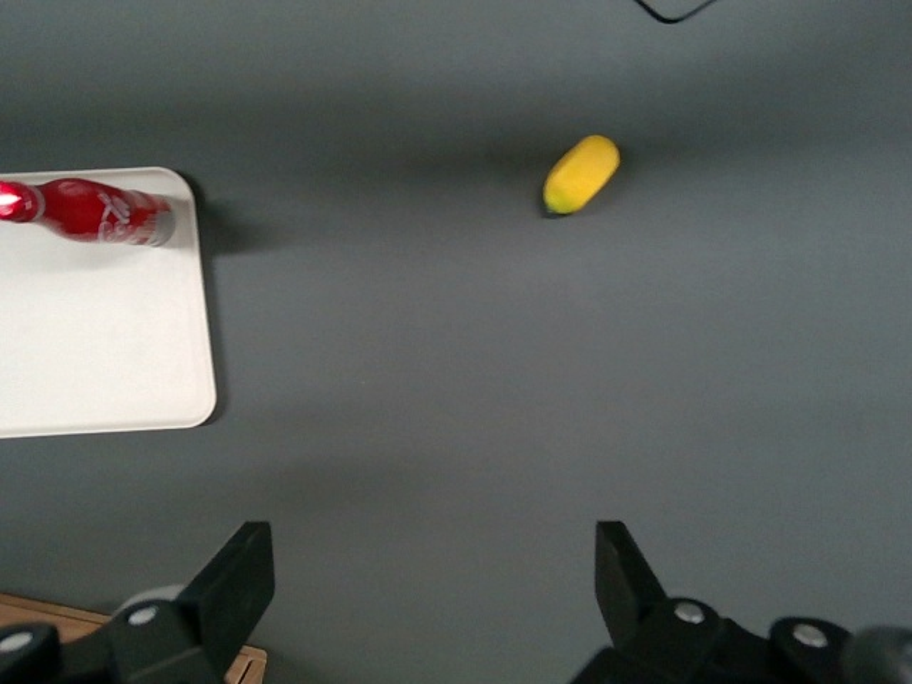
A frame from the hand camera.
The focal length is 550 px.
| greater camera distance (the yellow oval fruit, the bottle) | yellow oval fruit |
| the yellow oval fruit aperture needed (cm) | 5 |
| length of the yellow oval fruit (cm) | 9 |
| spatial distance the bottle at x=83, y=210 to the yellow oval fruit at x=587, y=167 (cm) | 43 |
